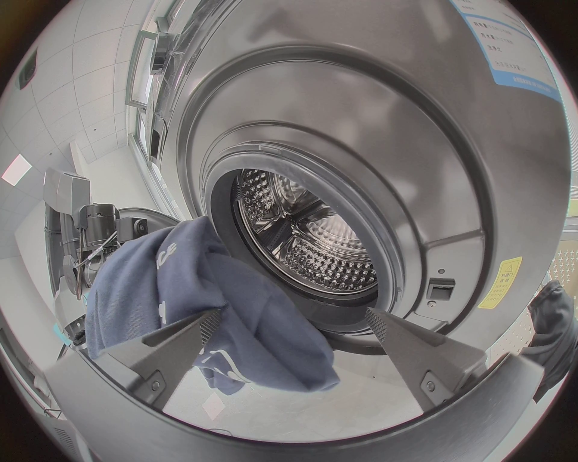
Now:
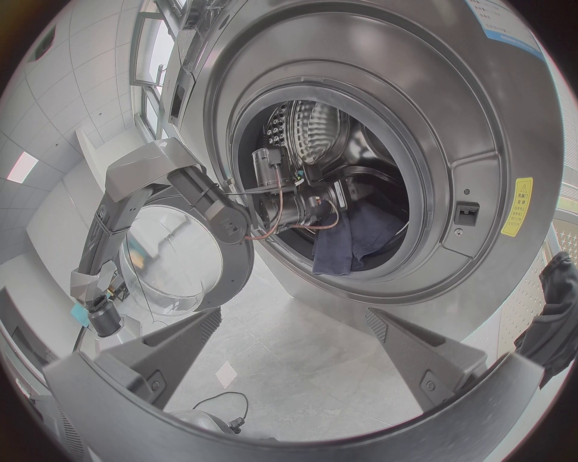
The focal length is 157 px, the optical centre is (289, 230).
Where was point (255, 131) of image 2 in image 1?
[226, 187]
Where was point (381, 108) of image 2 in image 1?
[344, 186]
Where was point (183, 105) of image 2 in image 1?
[159, 148]
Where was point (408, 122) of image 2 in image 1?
[376, 202]
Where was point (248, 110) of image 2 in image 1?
[214, 170]
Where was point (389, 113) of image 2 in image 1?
[353, 193]
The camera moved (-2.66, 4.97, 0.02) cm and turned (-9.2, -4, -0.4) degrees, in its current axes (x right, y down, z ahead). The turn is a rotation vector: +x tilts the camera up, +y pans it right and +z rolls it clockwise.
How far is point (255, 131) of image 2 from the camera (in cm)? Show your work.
Match in image 1: (226, 187)
Lens distortion: too large to triangulate
Estimated depth ≈ 21.4 cm
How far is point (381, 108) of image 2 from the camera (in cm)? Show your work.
Match in image 1: (344, 186)
Lens distortion: too large to triangulate
Estimated depth ≈ 9.0 cm
